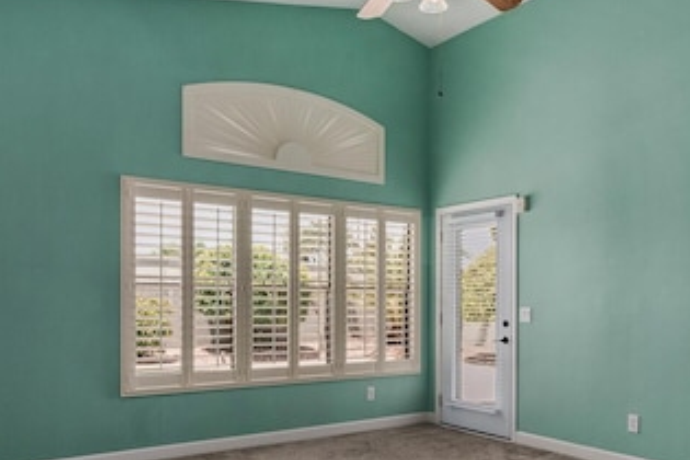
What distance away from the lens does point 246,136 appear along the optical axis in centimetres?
553

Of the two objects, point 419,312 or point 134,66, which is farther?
point 419,312

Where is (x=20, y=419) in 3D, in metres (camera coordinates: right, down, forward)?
(-2.13, 1.26, 4.47)

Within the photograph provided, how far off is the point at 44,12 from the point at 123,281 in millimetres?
1851

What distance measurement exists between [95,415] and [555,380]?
3410 mm

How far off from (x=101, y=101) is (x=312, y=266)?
199cm

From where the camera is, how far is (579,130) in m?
5.14

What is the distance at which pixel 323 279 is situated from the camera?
5.76m

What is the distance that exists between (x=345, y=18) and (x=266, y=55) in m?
0.86

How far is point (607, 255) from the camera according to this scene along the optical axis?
4838 millimetres

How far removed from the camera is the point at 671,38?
15.0 ft

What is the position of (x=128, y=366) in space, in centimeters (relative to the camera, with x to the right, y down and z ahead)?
(-153, 99, 483)

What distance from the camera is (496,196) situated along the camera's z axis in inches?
228

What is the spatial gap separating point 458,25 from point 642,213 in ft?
8.26

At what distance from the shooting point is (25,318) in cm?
454

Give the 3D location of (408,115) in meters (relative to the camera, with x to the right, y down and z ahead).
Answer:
(0.61, -1.05, 6.46)

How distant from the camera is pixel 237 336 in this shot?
5.30 meters

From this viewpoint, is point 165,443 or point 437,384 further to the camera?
point 437,384

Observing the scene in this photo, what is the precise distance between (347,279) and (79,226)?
2187 mm

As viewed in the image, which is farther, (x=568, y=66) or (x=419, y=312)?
(x=419, y=312)

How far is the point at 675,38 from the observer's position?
454 cm
